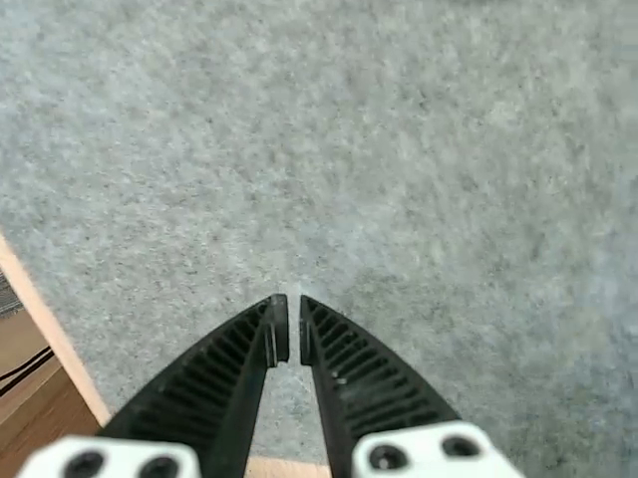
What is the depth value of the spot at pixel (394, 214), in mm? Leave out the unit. 171
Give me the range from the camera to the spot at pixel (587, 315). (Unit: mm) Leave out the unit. 181
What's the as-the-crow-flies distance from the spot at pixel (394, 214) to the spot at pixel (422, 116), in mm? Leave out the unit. 37
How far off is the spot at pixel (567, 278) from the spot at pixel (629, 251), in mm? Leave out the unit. 25
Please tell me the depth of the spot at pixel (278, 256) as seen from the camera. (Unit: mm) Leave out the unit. 175
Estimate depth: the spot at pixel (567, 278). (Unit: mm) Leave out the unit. 177
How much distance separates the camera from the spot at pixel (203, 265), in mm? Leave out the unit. 176
